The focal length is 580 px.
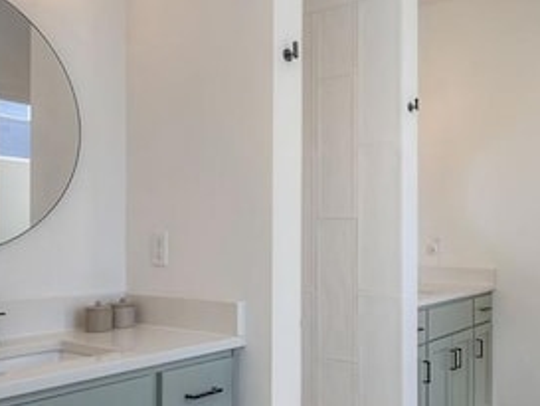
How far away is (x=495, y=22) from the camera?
359 cm

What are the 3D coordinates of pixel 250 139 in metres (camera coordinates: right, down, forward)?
(-0.05, -0.19, 1.82)

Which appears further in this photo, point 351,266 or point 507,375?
point 507,375

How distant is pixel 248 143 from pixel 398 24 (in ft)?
3.42

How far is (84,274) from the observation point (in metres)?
2.09

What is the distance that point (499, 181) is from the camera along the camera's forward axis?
3.49 metres

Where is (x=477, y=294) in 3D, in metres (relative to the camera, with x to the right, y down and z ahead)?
(1.22, 0.53, 3.25)

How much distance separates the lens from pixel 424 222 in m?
3.80

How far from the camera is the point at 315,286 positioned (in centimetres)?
263

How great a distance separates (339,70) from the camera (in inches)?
104

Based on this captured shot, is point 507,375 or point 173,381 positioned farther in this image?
point 507,375

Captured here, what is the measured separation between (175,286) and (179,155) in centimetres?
44

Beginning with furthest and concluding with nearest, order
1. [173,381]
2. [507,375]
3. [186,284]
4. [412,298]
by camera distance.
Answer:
[507,375] → [412,298] → [186,284] → [173,381]

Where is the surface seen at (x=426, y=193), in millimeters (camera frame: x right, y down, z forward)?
(1049, -64, 3791)

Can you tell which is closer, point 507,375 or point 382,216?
point 382,216

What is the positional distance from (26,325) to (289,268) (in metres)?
0.85

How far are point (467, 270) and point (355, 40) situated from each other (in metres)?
1.73

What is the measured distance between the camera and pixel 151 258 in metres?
2.10

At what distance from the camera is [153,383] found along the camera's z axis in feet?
5.14

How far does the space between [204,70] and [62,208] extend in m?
0.66

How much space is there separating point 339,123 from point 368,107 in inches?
6.2

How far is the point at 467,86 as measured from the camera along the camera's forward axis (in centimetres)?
368

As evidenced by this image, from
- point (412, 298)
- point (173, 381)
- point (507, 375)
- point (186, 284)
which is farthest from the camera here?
point (507, 375)
